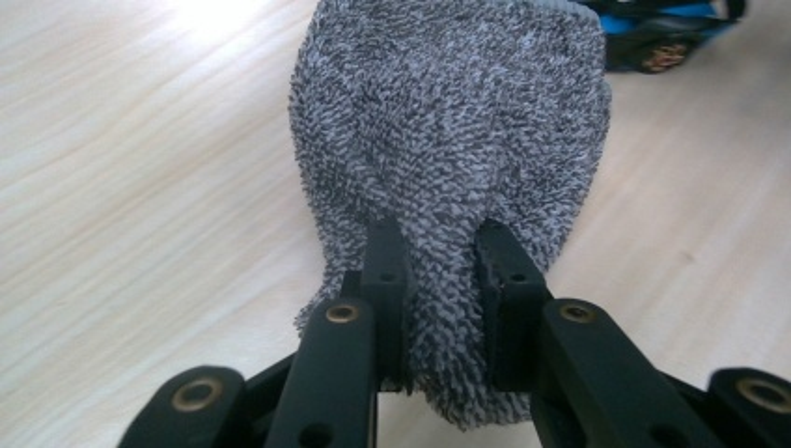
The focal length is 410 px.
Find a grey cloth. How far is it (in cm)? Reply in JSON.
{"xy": [452, 90], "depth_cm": 11.9}
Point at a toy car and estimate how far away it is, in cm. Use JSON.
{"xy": [657, 30], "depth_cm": 18.4}
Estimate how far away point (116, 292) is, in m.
0.147
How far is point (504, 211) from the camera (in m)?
0.104
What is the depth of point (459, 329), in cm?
8.6
